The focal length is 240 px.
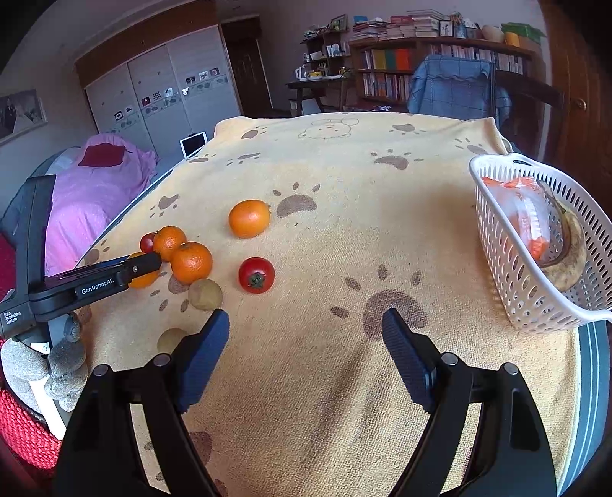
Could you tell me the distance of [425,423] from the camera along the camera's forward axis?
93 mm

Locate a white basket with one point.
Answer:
(536,306)

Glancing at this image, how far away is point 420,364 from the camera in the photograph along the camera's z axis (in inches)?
2.72

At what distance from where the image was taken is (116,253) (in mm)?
272

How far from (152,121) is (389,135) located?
389.0 centimetres

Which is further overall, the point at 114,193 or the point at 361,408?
the point at 114,193

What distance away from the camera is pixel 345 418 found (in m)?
0.107

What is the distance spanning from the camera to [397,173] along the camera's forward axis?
259 mm

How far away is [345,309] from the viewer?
0.160 metres

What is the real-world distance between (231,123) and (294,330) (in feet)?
1.820

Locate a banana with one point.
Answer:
(570,260)

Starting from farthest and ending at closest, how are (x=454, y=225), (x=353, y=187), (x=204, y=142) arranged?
(x=204, y=142), (x=353, y=187), (x=454, y=225)

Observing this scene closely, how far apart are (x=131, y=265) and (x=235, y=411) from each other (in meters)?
0.147

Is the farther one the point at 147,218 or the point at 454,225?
the point at 147,218

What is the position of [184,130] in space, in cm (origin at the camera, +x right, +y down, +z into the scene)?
(-188.2, -191.0, 304.1)

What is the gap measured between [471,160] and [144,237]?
1.131 ft

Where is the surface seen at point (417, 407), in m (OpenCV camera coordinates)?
(0.066, 0.090, 0.102)

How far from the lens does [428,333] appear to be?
0.133 meters

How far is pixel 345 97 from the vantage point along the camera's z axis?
5.943ft
